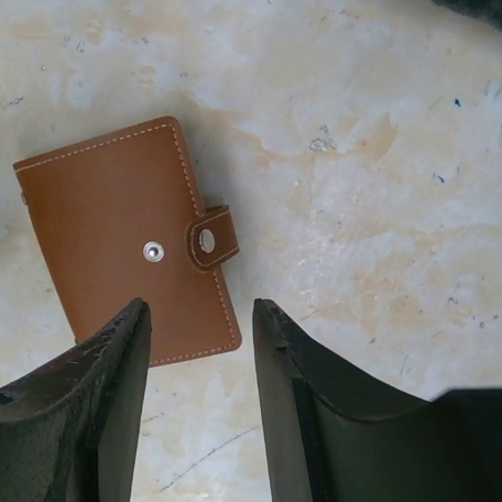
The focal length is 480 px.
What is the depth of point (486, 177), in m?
0.219
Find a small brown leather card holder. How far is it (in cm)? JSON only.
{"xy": [132, 240], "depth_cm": 20.4}
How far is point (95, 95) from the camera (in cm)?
21.3
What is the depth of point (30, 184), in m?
0.204
